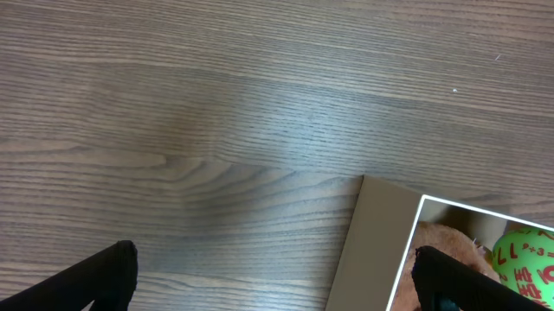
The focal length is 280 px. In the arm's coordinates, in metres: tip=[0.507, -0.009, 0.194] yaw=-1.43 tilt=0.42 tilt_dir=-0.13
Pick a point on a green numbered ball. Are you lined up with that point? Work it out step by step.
Green numbered ball: pixel (524, 249)
Going straight down, the gripper lands at: (254, 178)
Offset right in the picture ≈ 0.217 m
Offset up in the picture ≈ -0.048 m
Picture right, in the arm's axes = (cos(yaw), sin(yaw)) = (cos(-1.43), sin(-1.43)) = (0.140, -0.990)
Picture up, in the arm's axes = (-sin(yaw), cos(yaw)) = (0.990, 0.140)
Move = offset right × picture right + offset up × picture up = 0.217 × (0.140, -0.990) + (-0.048) × (0.990, 0.140) = (-0.017, -0.222) m
Goal = tip + move = (0.507, -0.009) + (-0.017, -0.222) = (0.490, -0.231) m
Length of the move = √((-0.017)² + (-0.222)²) = 0.223 m
Lined up (within 0.02 m)? 0.223 ≥ 0.02, so no
